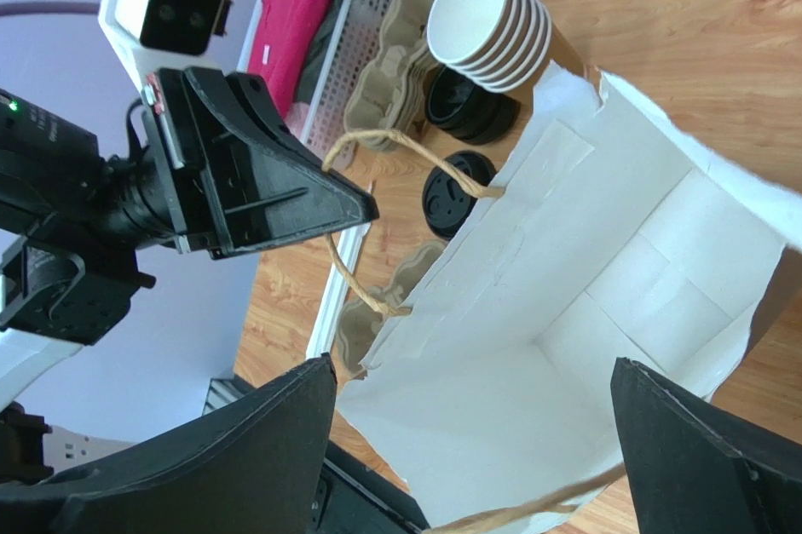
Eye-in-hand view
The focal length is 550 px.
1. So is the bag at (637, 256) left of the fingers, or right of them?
right
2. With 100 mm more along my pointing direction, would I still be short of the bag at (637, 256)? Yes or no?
Yes
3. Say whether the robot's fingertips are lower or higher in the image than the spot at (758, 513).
Higher
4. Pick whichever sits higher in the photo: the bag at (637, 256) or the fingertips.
The bag at (637, 256)
